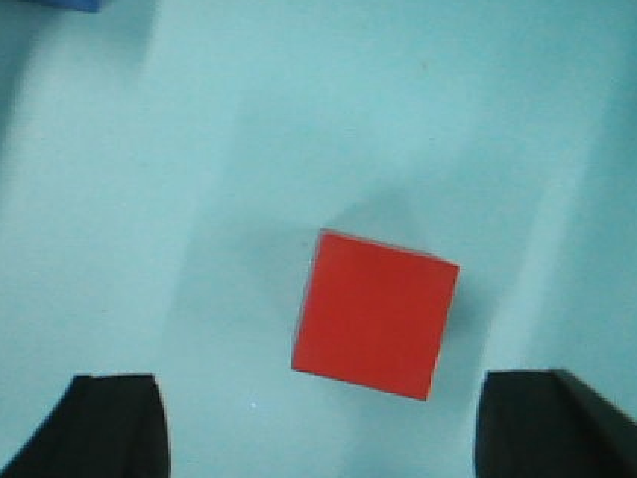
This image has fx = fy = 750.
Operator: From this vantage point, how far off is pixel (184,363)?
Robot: Pixel (184,363) sits about 22.8 cm away.
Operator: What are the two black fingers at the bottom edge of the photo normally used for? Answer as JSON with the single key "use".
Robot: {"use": "gripping objects"}
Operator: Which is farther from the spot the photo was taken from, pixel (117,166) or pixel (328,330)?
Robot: Farther: pixel (117,166)
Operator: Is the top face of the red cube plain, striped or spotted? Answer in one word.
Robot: Plain
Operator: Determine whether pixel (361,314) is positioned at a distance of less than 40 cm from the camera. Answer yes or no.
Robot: yes
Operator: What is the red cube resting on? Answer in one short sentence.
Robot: The red cube is resting on a pale blue surface.
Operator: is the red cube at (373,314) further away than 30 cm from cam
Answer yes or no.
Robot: no
